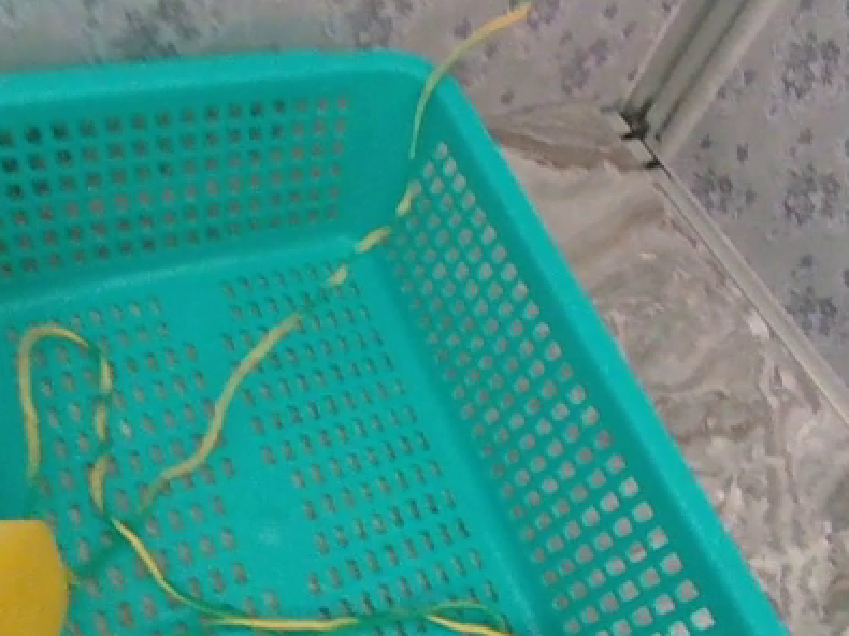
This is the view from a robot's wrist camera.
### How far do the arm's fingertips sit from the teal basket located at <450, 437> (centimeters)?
About 32.4 centimeters.

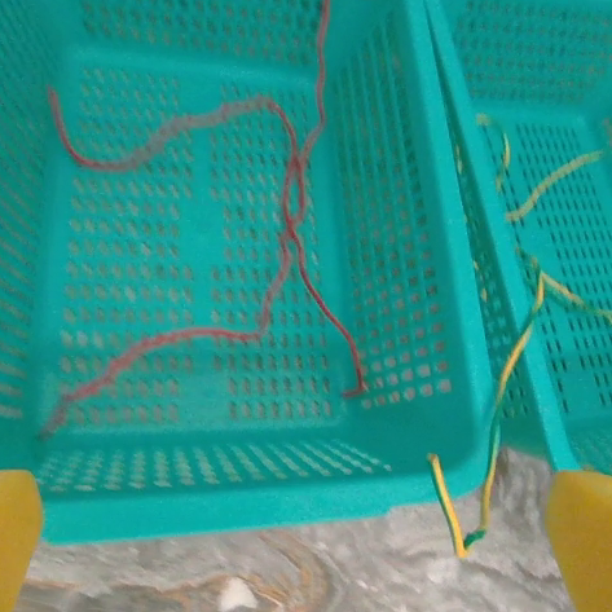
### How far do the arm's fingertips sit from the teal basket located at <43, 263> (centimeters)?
About 26.8 centimeters.

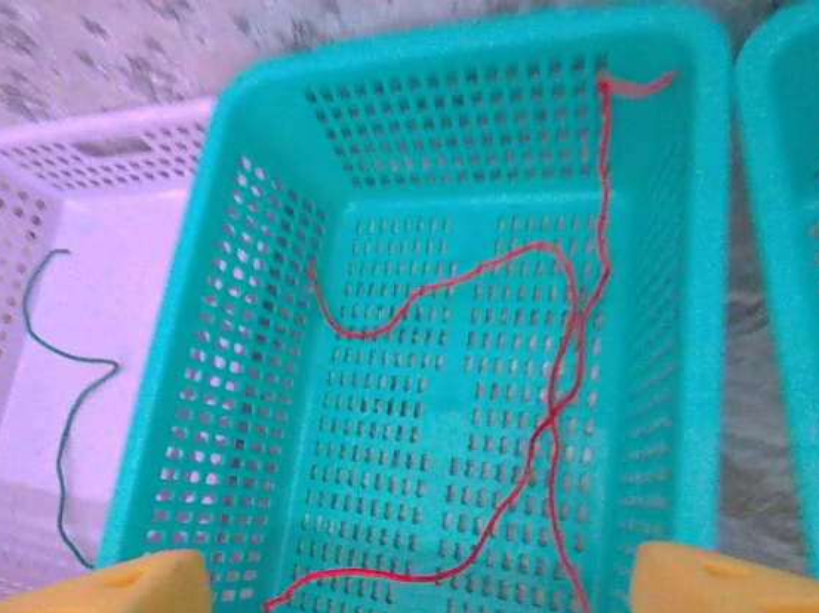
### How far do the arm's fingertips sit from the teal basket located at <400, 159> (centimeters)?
About 30.4 centimeters.

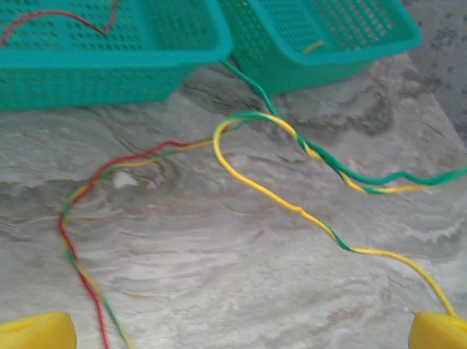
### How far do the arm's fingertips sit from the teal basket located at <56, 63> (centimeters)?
About 23.3 centimeters.

